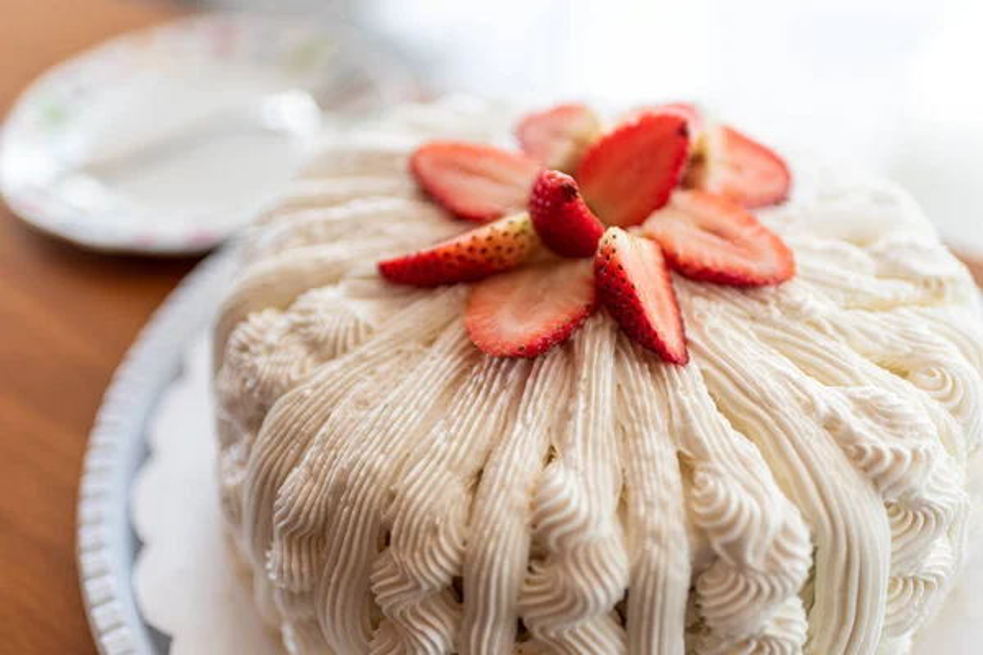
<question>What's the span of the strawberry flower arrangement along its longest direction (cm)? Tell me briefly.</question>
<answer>around 10.0 centimeters</answer>
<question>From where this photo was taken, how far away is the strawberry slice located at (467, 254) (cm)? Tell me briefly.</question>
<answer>38.7 centimeters from the camera.</answer>
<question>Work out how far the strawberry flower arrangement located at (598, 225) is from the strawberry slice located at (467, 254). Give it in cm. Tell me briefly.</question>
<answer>Looks like 3.2 centimeters.</answer>
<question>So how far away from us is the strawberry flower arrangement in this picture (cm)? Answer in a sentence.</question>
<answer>The strawberry flower arrangement sits about 38.5 centimeters away.</answer>
